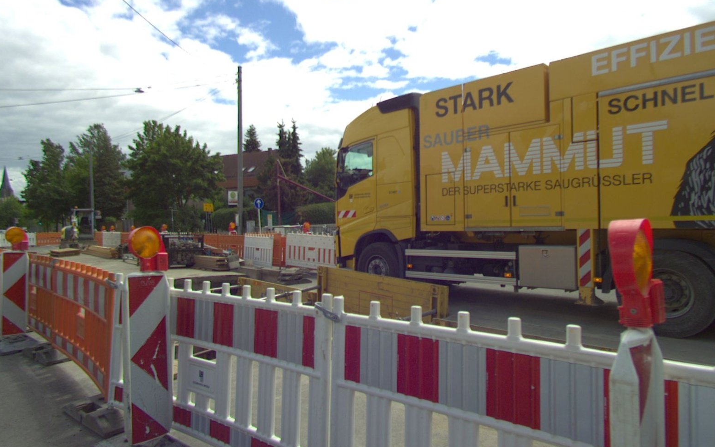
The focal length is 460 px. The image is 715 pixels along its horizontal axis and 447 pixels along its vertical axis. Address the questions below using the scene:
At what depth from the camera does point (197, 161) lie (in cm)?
4097

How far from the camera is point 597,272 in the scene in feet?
20.9

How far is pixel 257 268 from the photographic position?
12.0 meters

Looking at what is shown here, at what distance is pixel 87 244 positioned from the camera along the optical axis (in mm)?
24371

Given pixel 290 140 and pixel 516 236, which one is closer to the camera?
pixel 516 236

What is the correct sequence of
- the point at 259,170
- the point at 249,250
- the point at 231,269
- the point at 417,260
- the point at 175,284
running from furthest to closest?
the point at 259,170 → the point at 249,250 → the point at 231,269 → the point at 175,284 → the point at 417,260

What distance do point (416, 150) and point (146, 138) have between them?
44.8 meters

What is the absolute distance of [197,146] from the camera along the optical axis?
4114 centimetres

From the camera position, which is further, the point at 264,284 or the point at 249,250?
the point at 249,250

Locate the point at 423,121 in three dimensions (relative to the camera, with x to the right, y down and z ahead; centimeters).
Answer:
(114, -175, 808)

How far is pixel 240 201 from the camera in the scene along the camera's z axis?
31.8m

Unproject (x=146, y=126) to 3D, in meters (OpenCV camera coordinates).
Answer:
(-21.82, -9.72, 46.31)

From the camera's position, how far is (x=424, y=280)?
320 inches

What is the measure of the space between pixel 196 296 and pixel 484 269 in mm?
6582

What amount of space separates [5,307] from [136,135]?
147 feet

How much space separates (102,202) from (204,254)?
192 feet

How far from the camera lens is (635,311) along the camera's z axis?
7.22m

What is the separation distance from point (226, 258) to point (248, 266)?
62 cm

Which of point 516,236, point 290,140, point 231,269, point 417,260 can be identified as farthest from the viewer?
point 290,140

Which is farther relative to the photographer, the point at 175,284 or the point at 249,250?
the point at 249,250

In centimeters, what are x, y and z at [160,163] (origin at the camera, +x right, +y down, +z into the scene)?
(-1716, -511, 3914)

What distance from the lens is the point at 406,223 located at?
8.38m

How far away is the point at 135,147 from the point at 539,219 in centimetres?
4922
